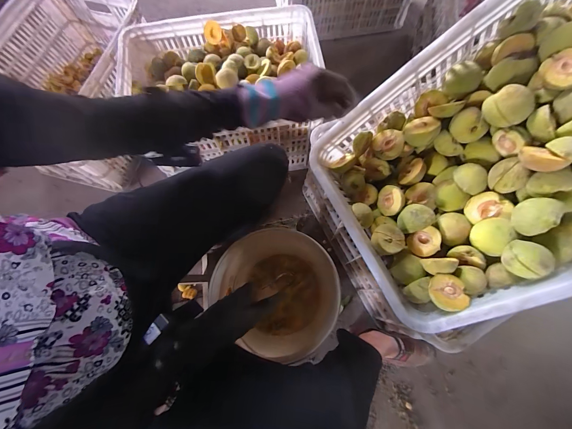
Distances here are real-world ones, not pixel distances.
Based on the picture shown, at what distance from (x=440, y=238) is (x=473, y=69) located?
0.274 meters

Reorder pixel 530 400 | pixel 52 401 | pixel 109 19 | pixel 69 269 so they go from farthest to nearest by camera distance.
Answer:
pixel 109 19, pixel 530 400, pixel 69 269, pixel 52 401

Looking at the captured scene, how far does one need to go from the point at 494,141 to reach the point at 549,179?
0.091 m

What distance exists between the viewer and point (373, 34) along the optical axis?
113.1 centimetres

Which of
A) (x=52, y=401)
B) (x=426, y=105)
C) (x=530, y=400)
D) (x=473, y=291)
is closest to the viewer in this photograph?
(x=52, y=401)

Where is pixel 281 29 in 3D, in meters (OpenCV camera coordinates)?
(-0.012, -0.554, 0.743)

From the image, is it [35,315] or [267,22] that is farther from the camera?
[267,22]

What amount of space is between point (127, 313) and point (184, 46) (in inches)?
30.16

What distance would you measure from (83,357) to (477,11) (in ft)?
2.195

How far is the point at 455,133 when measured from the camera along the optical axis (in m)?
0.403

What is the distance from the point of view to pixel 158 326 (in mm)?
360

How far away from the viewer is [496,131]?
37.5 cm

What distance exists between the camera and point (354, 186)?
48.1cm

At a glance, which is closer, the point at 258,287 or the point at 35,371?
the point at 35,371

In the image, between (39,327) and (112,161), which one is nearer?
(39,327)

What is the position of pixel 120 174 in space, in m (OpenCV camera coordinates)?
(-0.558, -0.135, 0.834)

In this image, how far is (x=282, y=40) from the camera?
769 mm

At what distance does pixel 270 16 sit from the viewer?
0.710 m

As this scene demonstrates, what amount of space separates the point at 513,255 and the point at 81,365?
1.811 ft

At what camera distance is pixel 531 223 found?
0.321m

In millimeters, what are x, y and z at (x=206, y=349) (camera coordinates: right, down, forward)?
(-113, 192, 352)

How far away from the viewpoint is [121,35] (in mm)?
667

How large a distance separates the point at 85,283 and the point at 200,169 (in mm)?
232
